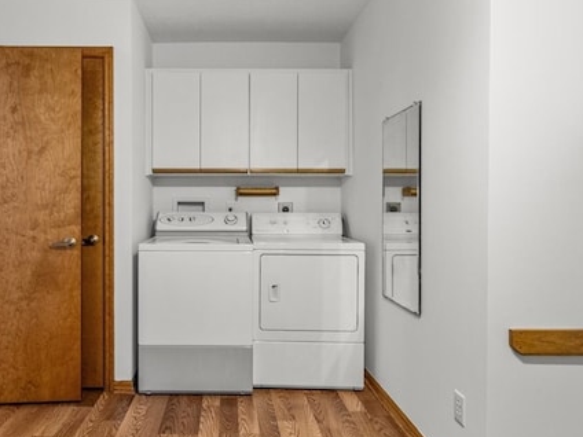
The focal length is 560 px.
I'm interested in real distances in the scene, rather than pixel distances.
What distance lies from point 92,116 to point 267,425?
200 centimetres

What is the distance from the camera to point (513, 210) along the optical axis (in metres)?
1.95

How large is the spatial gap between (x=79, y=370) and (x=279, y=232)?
1691 mm

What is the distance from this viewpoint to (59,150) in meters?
2.95

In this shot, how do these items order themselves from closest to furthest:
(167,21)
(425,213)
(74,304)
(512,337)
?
(512,337) → (425,213) → (74,304) → (167,21)

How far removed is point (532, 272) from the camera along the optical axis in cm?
196

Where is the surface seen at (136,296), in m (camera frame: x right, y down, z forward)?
(-0.95, 0.48, 3.36)

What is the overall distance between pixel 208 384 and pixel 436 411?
1388 mm

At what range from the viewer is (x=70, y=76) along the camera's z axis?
117 inches

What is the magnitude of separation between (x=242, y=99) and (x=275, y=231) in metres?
0.97

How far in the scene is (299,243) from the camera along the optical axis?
3.47 meters

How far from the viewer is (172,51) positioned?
13.9 ft

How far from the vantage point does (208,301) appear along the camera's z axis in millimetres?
3249

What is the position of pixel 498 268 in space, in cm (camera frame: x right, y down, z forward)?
(69, 17, 194)

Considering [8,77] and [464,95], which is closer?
[464,95]

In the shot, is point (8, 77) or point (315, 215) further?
point (315, 215)

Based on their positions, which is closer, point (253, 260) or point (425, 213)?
point (425, 213)

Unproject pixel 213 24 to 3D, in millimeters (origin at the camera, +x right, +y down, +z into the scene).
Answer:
(-539, -1342, 3818)

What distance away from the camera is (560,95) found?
196 centimetres

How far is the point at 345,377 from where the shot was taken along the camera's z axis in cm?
343

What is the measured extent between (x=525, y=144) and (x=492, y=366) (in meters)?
0.75

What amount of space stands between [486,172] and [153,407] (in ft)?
7.02

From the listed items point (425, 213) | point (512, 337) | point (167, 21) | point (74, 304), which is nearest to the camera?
point (512, 337)
